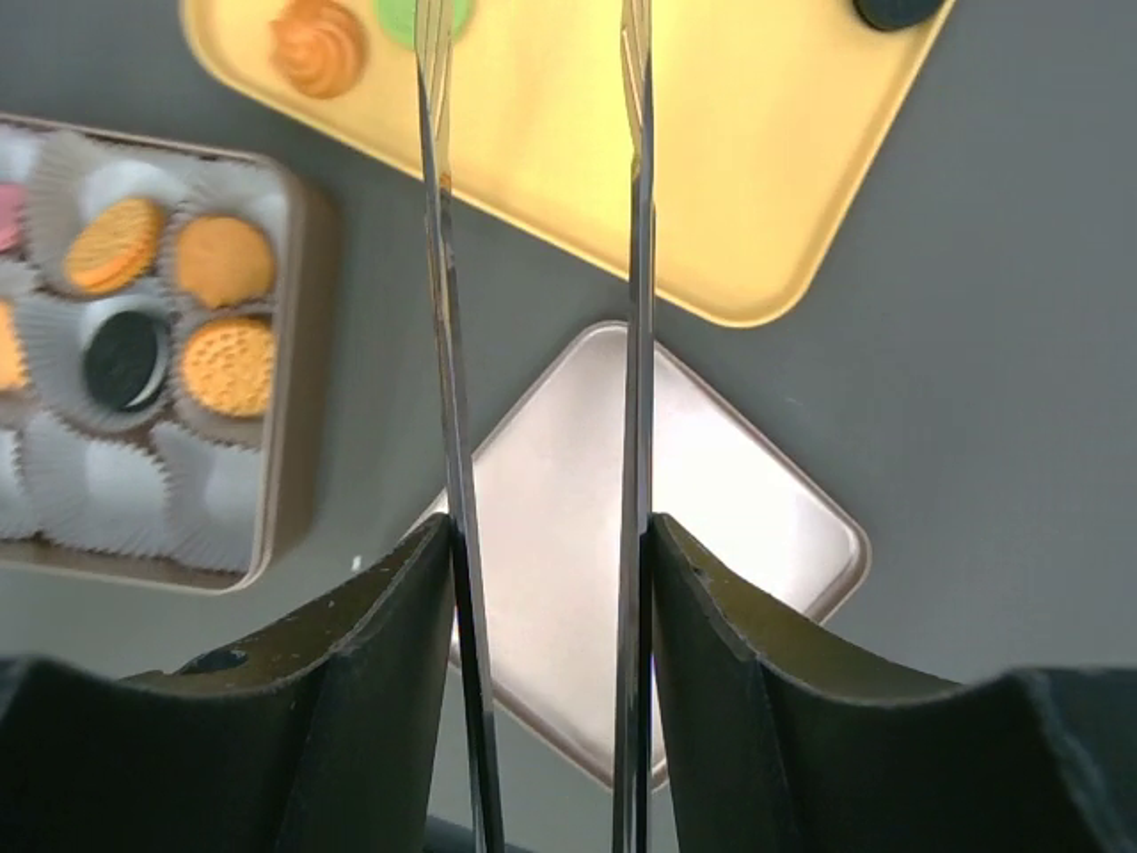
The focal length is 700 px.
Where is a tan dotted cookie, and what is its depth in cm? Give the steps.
Pixel: (226, 359)
Edges: (227, 318), (227, 414)
Span in pixels = 414 - 318 = 96 px
True span: about 4.5 cm
Distance = focal length * true span / span in pixels = 700 * 4.5 / 96 = 32.8 cm
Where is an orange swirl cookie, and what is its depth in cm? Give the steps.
Pixel: (317, 36)
Edges: (274, 49), (366, 49)
Span in pixels = 366 - 274 = 92 px
True span: about 4.0 cm
Distance = focal length * true span / span in pixels = 700 * 4.0 / 92 = 30.4 cm
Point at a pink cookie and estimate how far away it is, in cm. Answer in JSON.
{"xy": [13, 240], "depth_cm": 30.2}
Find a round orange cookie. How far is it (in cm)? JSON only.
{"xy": [13, 372], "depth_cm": 32.0}
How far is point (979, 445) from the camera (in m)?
0.345
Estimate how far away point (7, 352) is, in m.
0.319
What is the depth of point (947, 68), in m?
0.318
